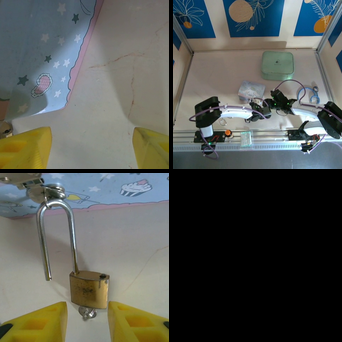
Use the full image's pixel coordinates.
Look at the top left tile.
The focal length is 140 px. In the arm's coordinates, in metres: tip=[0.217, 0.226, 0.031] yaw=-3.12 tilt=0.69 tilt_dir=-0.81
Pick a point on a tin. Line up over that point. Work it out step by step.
Tin: at (31, 52)
Spot straight below the gripper: (104, 126)
Error right in the picture ≈ -0.021 m
Error up in the picture ≈ 0.051 m
Picture right, in the arm's axes = (cos(yaw), sin(yaw)) = (cos(-3.12), sin(-3.12)) = (-1.000, -0.022)
Picture up, in the arm's axes = (-sin(yaw), cos(yaw)) = (0.022, -1.000)
Move = error right × picture right + error up × picture up = -0.021 × (-1.000, -0.022) + 0.051 × (0.022, -1.000) = (0.022, -0.051) m
Target = tip + move = (0.217, 0.226) + (0.022, -0.051) = (0.239, 0.175) m
Length of the move = √(0.022² + (-0.051)²) = 0.056 m
Lined up to begin with (within 0.02 m)? 0.056 ≥ 0.02, so no
